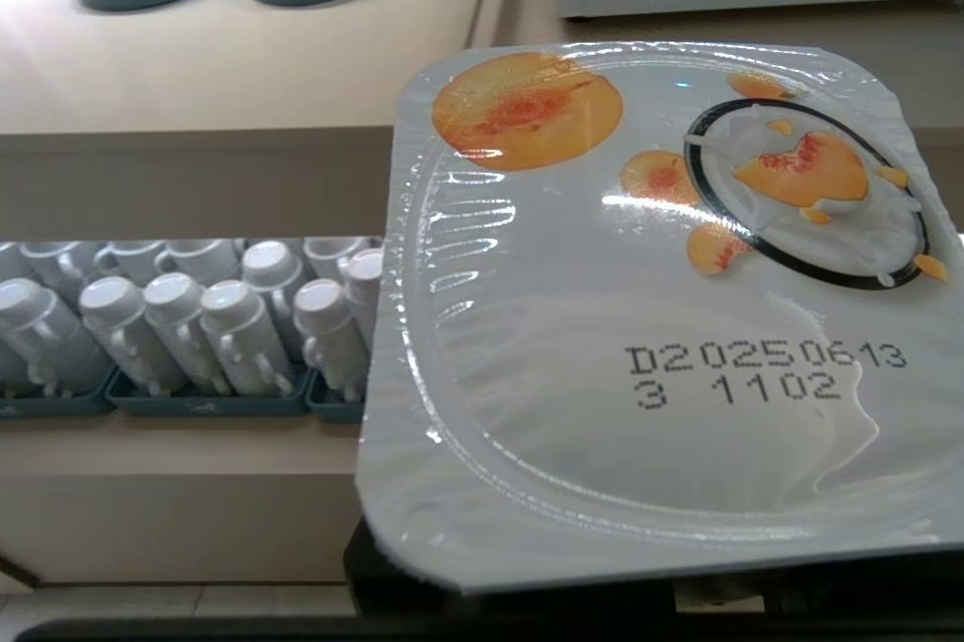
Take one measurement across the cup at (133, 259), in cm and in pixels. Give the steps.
Real size ≈ 6.9 cm
Edges: (98, 252), (156, 264)
Size in the image = √((156 − 98)² + (264 − 252)²) = 59 px
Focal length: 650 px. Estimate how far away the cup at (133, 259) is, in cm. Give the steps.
Depth = focal length × real size ÷ size in the image = 650 × 6.9 ÷ 59 = 76.0 cm
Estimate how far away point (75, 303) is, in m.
0.845
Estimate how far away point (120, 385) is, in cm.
86.2
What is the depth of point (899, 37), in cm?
50.3
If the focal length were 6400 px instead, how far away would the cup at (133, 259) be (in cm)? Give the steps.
Depth = focal length × real size ÷ size in the image = 6400 × 6.9 ÷ 59 = 748.5 cm
